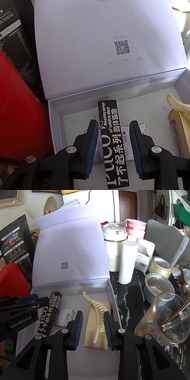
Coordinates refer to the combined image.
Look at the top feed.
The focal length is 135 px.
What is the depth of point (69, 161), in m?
0.069
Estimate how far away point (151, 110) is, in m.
0.217
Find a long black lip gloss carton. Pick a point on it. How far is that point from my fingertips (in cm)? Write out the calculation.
Where the fingertips would meet: at (111, 124), depth ≈ 13.1 cm
Long black lip gloss carton: at (113, 144), depth ≈ 15.4 cm
Forward = object depth − fingertip depth = 15.4 − 13.1 = 2.3 cm
Right of the fingertips ≈ 0.1 cm
Down from the fingertips ≈ 3.3 cm
Total distance = √(forward² + right² + down²) = √(2.3² + 0.1² + 3.3²) = 4.0 cm
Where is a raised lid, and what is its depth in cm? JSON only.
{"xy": [108, 32], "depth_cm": 16.9}
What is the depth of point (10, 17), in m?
0.116
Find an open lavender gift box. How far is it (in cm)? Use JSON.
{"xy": [60, 138], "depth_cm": 15.8}
